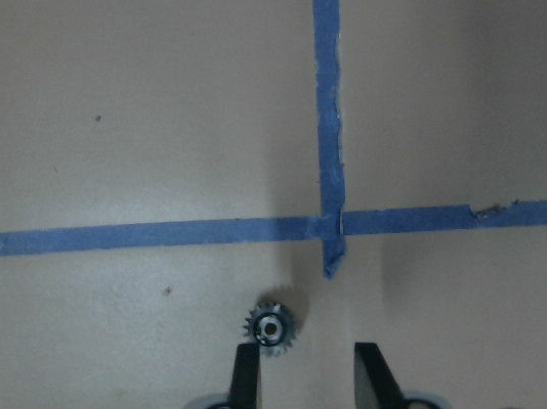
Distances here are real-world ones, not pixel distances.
Input: What distance is there between the spot at (205,337) and the spot at (344,248)?
Output: 70 mm
Input: Can you tell how far the spot at (205,337) is from the camera?
Output: 201 mm
Input: Would you say the spot at (221,236) or the spot at (255,354) is farther from the camera?
Output: the spot at (221,236)
Input: So how far away from us is the spot at (204,394) in this picture?
Output: 204 mm
Input: From the camera's point of view, is the spot at (130,150) more than 400 mm away?
Output: no
